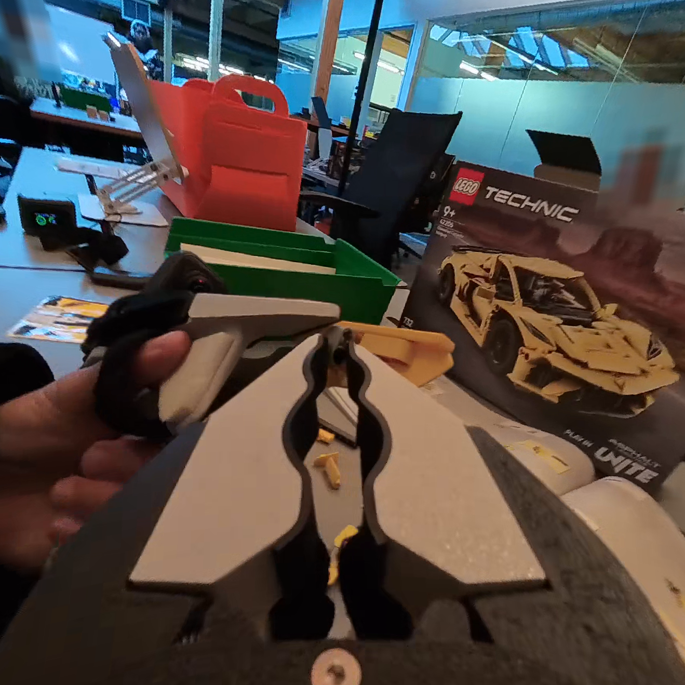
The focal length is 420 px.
Looking at this photo, what's the depth of pixel (436, 11) (cm)? Round it. Answer: 527 cm
Which of these two is further from the camera: pixel (450, 244), pixel (416, 209)? Answer: pixel (416, 209)
So how far away from us is pixel (385, 234) in this picture (cm)? Round it. Answer: 132 cm
